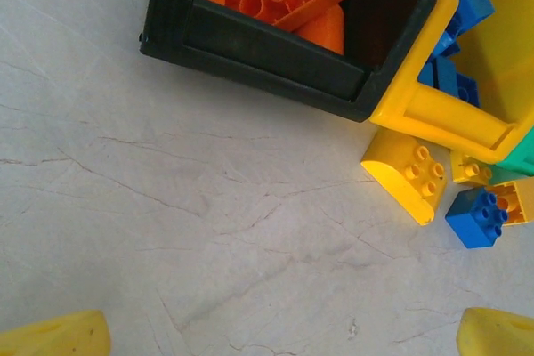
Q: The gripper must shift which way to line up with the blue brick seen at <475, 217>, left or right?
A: Right
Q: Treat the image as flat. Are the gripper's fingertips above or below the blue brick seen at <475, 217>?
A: Below
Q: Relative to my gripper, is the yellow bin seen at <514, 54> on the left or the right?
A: Right
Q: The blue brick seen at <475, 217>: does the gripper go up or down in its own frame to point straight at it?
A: Down
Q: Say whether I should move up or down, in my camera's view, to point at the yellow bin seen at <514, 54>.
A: Up
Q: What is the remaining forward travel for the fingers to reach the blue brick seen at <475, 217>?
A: 13.9 centimeters
